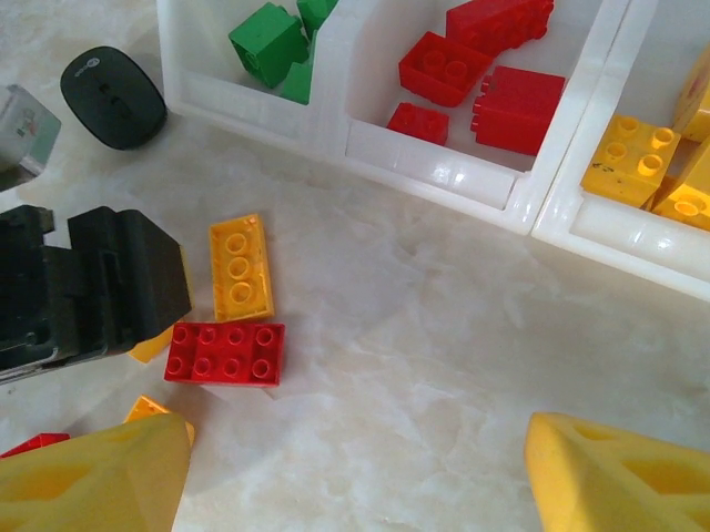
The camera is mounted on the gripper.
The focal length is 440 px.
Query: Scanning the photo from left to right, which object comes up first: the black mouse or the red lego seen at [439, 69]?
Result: the black mouse
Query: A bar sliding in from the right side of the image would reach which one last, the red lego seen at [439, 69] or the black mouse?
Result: the black mouse
